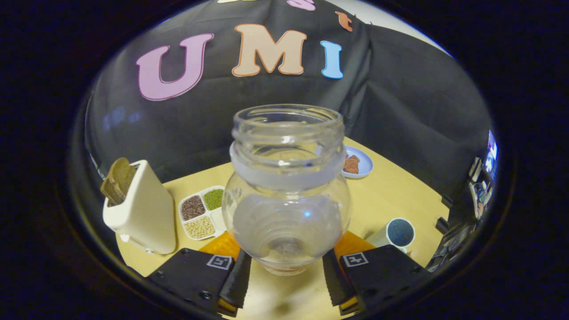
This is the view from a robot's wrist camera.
Tell me the distance from the viewpoint to the spot at pixel (362,198). Use centimeters. Answer in JSON. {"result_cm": 39.0}
Find the depth of the spot at pixel (270,70). Use centimeters. Answer in JSON. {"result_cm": 47.0}
what's the real distance the spot at pixel (390,229) to the spot at pixel (194,128)
Use centimeters. Answer in JSON. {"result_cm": 69.9}
